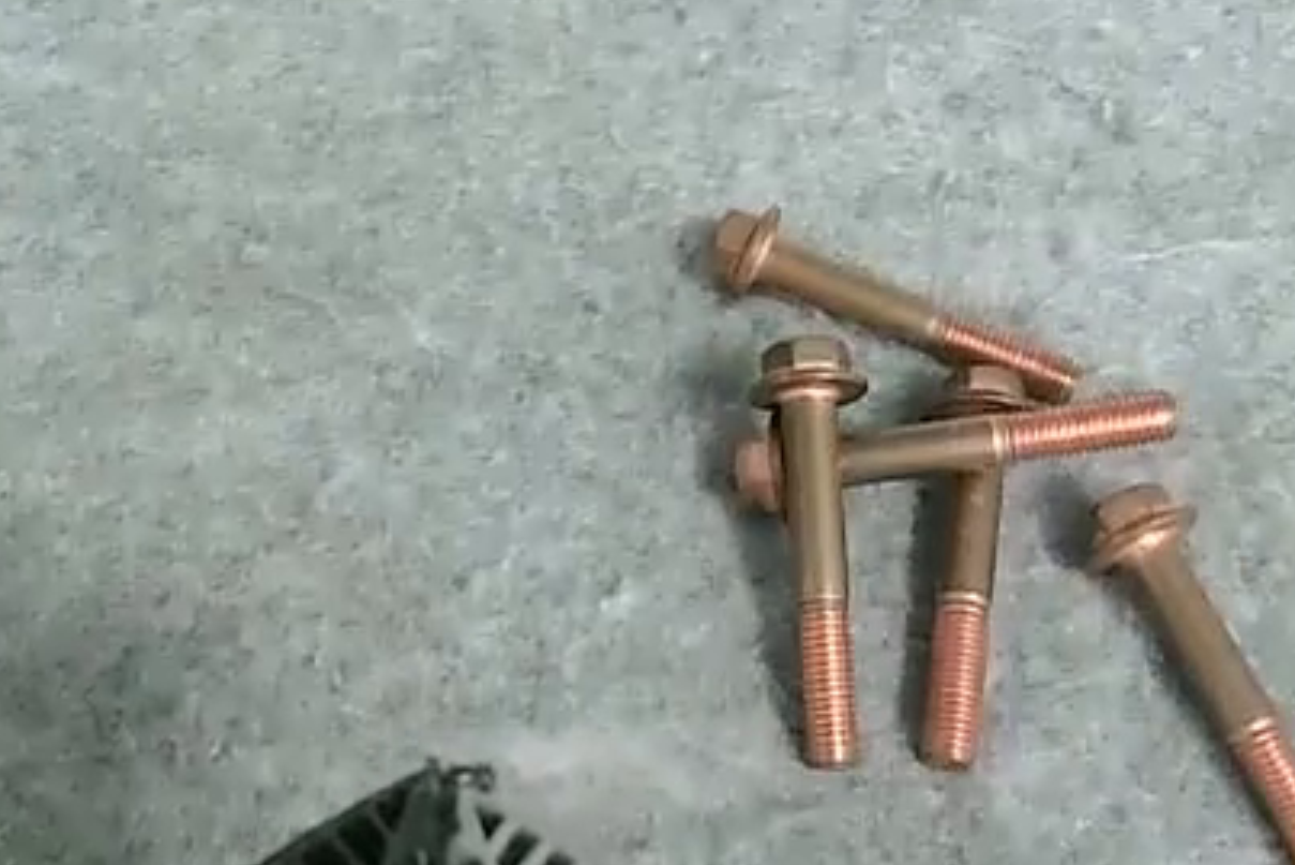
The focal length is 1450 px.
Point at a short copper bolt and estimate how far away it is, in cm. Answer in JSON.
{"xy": [811, 374], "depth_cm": 25.4}
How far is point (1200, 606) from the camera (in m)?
0.249
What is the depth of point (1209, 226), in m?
0.300
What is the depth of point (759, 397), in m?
0.260
